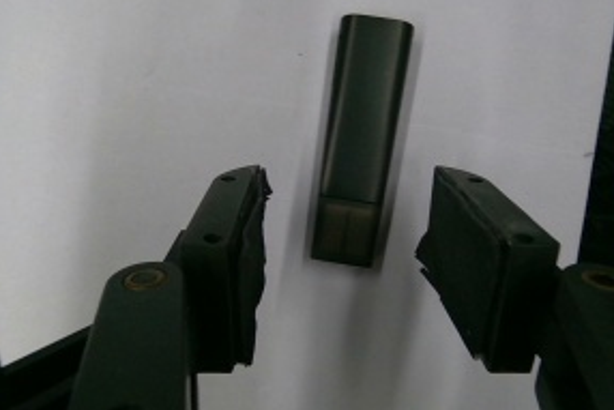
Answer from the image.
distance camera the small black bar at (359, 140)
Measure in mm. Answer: 115 mm
